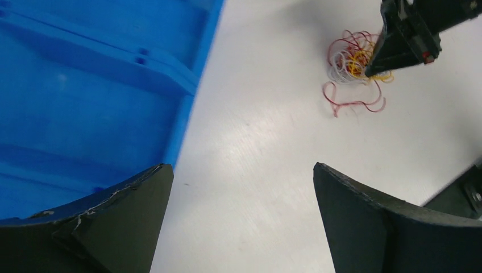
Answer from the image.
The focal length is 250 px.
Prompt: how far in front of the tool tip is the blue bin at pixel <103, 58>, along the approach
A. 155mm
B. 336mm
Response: A. 155mm

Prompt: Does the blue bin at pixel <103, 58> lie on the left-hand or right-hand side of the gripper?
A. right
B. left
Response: B. left

